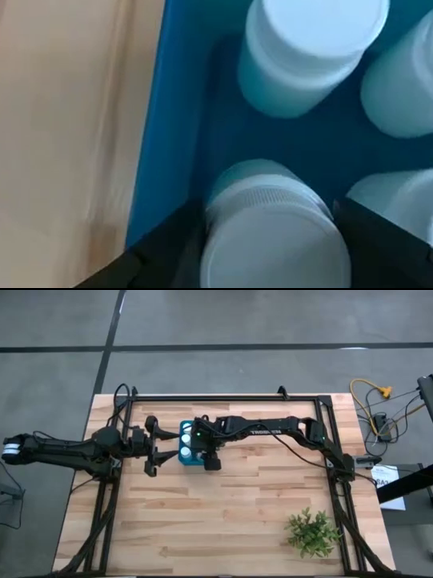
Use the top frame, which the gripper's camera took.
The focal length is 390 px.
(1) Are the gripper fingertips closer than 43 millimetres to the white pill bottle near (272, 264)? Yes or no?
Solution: Yes.
